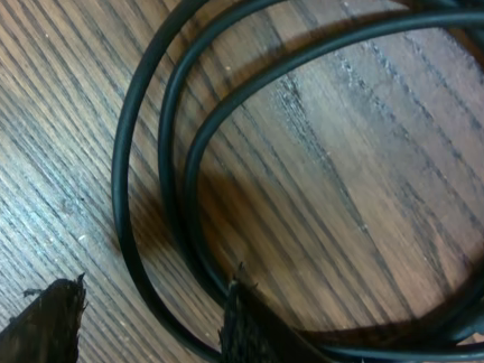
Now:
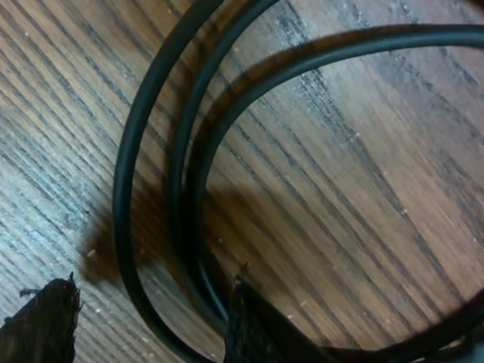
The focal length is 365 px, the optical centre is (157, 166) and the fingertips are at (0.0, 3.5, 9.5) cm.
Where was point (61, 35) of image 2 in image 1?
[76, 39]
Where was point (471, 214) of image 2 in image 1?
[422, 235]
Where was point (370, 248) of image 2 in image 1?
[332, 257]
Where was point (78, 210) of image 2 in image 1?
[75, 196]
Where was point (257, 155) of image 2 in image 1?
[238, 162]
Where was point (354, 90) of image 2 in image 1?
[328, 114]
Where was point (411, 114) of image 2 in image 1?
[376, 141]
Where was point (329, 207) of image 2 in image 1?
[299, 217]
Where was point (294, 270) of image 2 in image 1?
[263, 271]
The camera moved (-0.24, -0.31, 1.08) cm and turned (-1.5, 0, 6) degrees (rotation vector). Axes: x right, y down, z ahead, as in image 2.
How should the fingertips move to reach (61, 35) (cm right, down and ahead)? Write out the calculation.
Match in image 1: (76, 39)
Lens distortion: small
Corrected for the turn = (76, 39) rotated by (1.5, 0, -6) degrees = (62, 37)
Parallax in y = 37 − 35 = 2 px, too small to triangulate
Estimated depth ≈ 8.4 cm
Right of the camera = (x − centre x) × depth ÷ focal length = (61 − 157) × 8.4 ÷ 365 = -2.2 cm
Down from the camera = (y − centre y) × depth ÷ focal length = (35 − 166) × 8.4 ÷ 365 = -3.0 cm
From the fingertips = (right, down, depth) − fingertips = (-2.2, -3.0, 8.4) − (0.0, 3.5, 9.5) = (-2.2, -6.5, -1.1) cm
Is that point where the fingertips would close? no
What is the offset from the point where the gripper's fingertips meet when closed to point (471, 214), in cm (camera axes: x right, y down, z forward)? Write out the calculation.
Match in image 1: (422, 235)
Lens distortion: small
Corrected for the turn = (422, 235) rotated by (1.5, 0, -6) degrees = (426, 197)
Parallax in x = 426 − 471 = -45 px
Pixels from centre = 426 − 157 = 269 px
Depth = (focal length × move right − pixels from centre × move ahead) ÷ parallax = (365 × (-0.24) − 269 × 1.08) ÷ (-45) = (-87.6 − 290.52) ÷ (-45) = -378.12 ÷ (-45) = 8.4 cm
Right of the camera = (x − centre x) × depth ÷ focal length = (471 − 157) × 8.4 ÷ 365 = 7.2 cm
Down from the camera = (y − centre y) × depth ÷ focal length = (214 − 166) × 8.4 ÷ 365 = 1.1 cm
From the fingertips = (right, down, depth) − fingertips = (7.2, 1.1, 8.4) − (0.0, 3.5, 9.5) = (7.2, -2.4, -1.1) cm
Is that point where the fingertips would close? no
